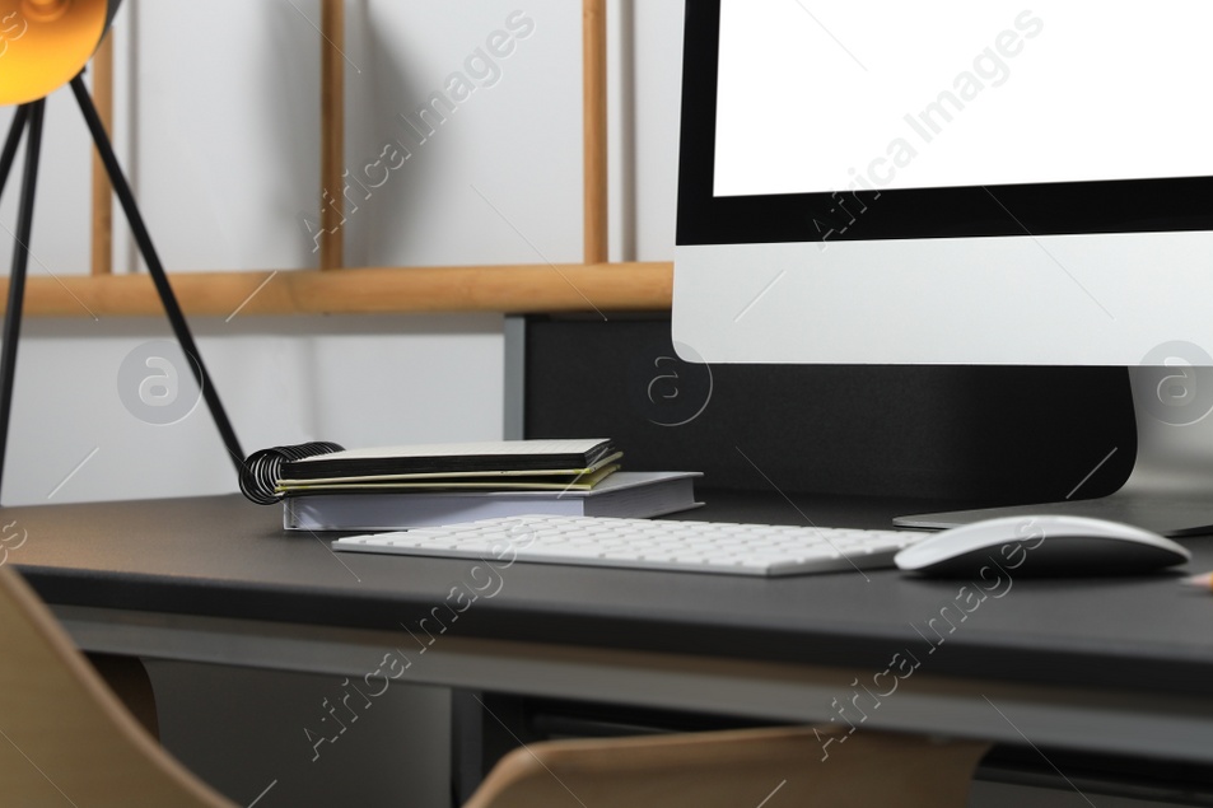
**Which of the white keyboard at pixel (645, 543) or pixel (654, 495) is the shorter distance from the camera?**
The white keyboard at pixel (645, 543).

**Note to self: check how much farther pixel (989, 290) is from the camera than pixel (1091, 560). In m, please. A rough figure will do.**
0.2 meters.

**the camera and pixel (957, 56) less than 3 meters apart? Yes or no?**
Yes.

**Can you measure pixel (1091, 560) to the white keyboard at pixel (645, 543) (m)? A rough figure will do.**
0.2 meters.

